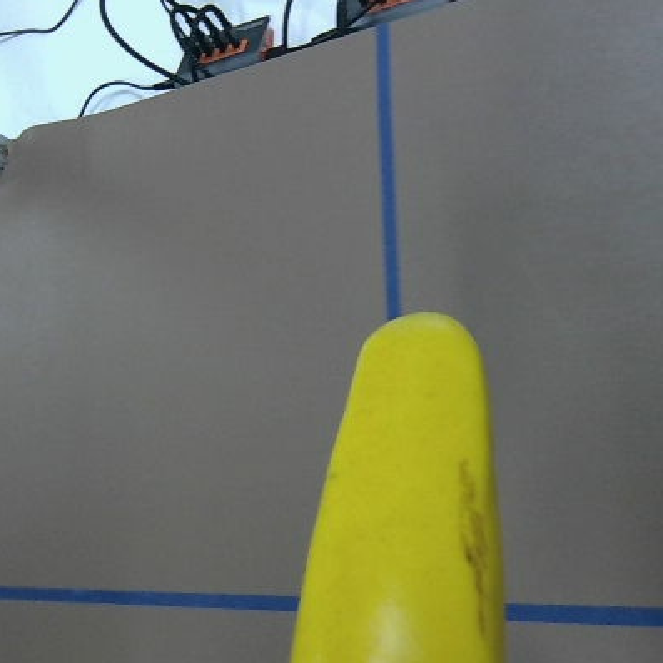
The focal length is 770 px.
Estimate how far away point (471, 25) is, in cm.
51.8
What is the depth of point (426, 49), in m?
0.531
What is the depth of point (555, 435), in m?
0.453
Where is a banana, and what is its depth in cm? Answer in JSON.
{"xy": [409, 662], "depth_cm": 12.7}
